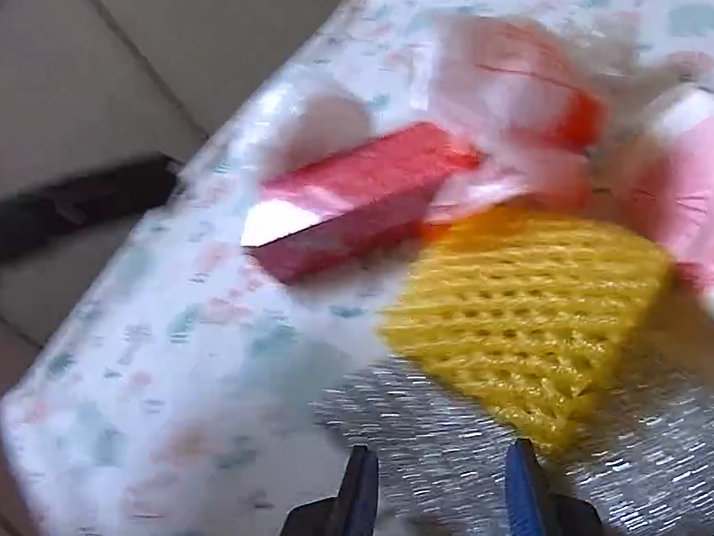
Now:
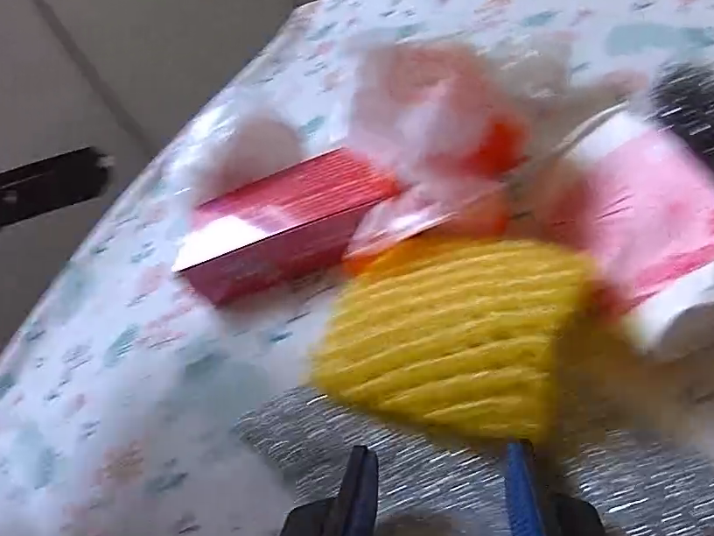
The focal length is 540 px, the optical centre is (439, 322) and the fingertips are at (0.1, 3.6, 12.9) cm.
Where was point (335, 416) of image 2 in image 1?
[406, 394]
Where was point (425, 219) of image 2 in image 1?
[505, 190]
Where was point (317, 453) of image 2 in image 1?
[387, 431]
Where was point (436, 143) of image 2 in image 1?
[516, 117]
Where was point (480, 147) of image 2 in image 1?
[560, 123]
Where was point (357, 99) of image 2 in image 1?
[437, 71]
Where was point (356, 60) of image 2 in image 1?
[426, 37]
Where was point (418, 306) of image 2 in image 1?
[491, 285]
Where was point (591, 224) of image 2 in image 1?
[672, 200]
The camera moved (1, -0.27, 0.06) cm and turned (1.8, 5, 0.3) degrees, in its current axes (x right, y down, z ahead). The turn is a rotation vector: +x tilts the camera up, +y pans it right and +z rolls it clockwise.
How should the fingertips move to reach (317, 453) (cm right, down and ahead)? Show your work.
In image 1: (387, 431)
Lens distortion: too large to triangulate
Estimated depth ~ 15.2 cm
Right of the camera ~ -3.6 cm
Down from the camera ~ 3.8 cm
Offset = (right, down, depth) - fingertips = (-3.6, 3.8, 15.2) - (0.1, 3.6, 12.9) = (-3.7, 0.2, 2.3) cm
Between the fingers? no
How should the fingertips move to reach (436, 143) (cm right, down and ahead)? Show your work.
In image 1: (516, 117)
Lens distortion: too large to triangulate
Estimated depth ~ 14.9 cm
Right of the camera ~ -0.1 cm
Down from the camera ~ -5.1 cm
Offset = (right, down, depth) - fingertips = (-0.1, -5.1, 14.9) - (0.1, 3.6, 12.9) = (-0.2, -8.7, 2.0) cm
Between the fingers? no
